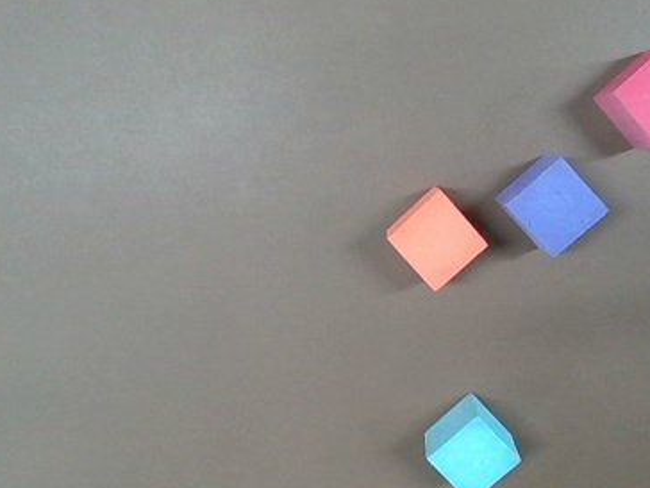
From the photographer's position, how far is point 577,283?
63.2cm

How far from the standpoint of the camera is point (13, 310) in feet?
2.251

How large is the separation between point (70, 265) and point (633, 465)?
578mm

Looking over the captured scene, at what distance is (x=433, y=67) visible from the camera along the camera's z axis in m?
0.622

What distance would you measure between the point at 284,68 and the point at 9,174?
28.0cm

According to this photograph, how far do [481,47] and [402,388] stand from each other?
1.058 feet

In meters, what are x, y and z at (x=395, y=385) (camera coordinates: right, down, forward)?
(0.068, 0.136, 0.660)

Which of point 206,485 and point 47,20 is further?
point 206,485

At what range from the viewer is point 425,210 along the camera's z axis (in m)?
0.575

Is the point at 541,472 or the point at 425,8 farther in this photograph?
the point at 541,472

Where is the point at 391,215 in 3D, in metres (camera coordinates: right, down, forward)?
(0.062, -0.026, 0.641)

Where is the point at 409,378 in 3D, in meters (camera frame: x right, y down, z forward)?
(0.082, 0.129, 0.658)

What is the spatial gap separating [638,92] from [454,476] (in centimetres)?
36.2

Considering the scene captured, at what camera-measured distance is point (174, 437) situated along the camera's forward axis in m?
0.688

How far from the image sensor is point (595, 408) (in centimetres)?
64.4

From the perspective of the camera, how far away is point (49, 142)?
0.662 metres

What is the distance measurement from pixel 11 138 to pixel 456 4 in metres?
0.427

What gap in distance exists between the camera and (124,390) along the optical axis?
68.6 cm

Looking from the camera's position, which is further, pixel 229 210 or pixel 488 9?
pixel 229 210

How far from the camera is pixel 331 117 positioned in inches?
25.01

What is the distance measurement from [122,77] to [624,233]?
48.1 centimetres
